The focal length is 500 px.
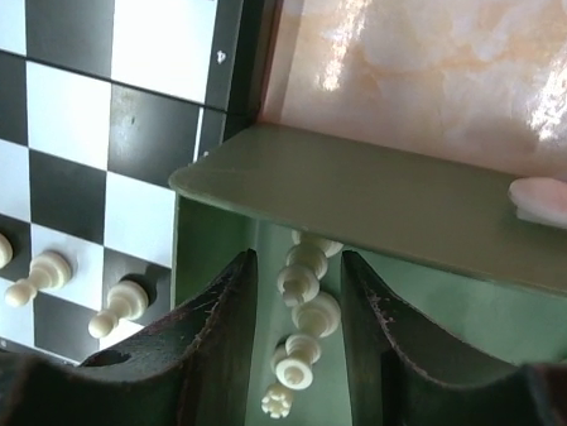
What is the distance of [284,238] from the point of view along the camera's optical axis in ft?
0.611

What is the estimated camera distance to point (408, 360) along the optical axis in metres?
0.072

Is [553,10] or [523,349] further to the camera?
[523,349]

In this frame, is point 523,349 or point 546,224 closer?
point 546,224

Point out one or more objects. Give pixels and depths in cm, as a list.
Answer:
- dark green rectangular plastic tray [414, 219]: 11.8 cm

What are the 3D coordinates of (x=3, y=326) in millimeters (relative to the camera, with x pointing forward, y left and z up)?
(226, 124, -50)

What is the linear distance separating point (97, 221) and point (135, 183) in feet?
0.081

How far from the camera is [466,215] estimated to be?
0.124 m

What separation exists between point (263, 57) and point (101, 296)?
0.379 ft

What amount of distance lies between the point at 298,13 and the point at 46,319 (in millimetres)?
164

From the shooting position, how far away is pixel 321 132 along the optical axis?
16.8 centimetres

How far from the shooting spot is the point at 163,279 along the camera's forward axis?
0.628ft

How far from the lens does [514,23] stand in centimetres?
13.9

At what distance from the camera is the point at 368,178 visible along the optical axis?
0.137 m

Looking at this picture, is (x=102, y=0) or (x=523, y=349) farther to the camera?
(x=523, y=349)

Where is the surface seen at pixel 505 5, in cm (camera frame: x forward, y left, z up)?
(13.8, -6.5, 6.0)

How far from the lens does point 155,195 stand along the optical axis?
0.581ft

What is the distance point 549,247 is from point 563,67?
0.199 ft
